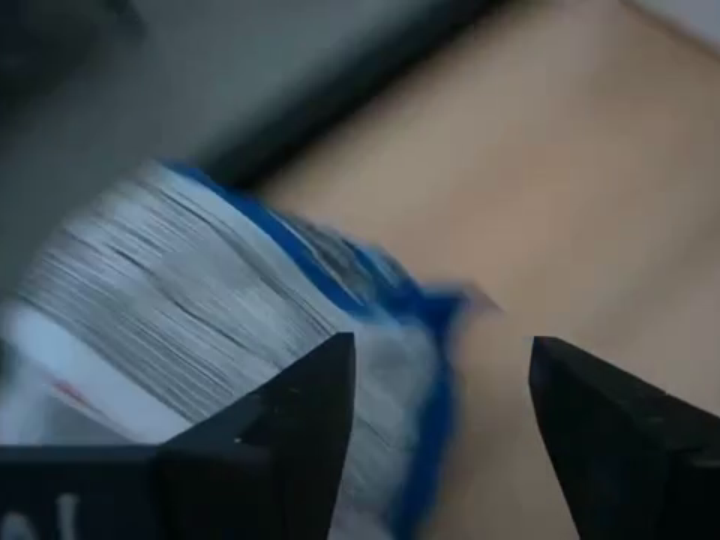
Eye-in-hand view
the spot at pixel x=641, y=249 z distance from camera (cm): 13.7
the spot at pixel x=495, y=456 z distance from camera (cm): 12.1
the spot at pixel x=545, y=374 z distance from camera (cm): 9.3
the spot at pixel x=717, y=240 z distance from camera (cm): 13.1
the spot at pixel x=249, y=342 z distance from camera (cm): 11.7
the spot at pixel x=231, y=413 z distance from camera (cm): 7.1
